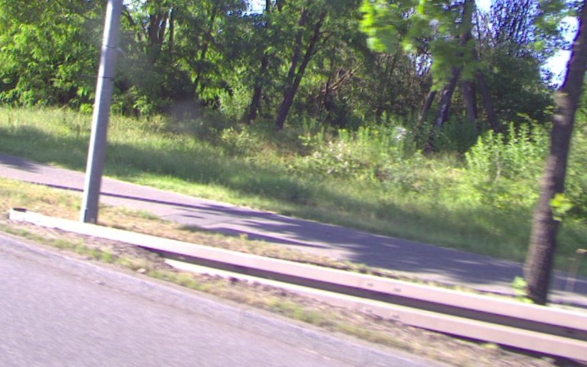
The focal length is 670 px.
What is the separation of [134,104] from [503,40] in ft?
46.3

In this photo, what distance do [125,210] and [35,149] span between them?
6.76 meters

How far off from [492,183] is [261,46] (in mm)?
9795

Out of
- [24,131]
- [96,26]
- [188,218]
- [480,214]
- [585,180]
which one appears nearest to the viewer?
[188,218]

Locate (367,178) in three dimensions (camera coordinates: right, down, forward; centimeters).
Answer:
(164, -12, 1510)

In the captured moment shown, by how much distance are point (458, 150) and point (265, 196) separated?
7696 mm

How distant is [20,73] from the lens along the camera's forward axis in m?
24.0

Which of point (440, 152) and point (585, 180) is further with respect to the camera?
point (440, 152)

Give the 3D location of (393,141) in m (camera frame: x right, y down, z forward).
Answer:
(2.47, -1.03, 16.78)

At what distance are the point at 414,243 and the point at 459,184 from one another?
6.00 m

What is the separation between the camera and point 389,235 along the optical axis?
9.55m

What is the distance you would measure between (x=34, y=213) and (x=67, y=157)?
19.9 ft

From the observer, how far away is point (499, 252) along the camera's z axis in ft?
30.4

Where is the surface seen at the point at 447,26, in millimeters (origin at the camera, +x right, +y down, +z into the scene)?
(1694, -1676, 7429)

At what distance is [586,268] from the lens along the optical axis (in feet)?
29.3

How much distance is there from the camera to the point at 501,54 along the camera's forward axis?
26317mm

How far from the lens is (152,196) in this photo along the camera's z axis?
10709mm

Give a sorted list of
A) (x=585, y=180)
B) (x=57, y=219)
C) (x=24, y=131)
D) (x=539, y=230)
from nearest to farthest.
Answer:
(x=539, y=230)
(x=57, y=219)
(x=585, y=180)
(x=24, y=131)

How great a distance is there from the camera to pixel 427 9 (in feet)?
23.6

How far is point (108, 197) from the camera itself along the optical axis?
9.99 meters

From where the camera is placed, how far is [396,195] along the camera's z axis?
13957 millimetres

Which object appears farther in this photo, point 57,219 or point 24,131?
point 24,131
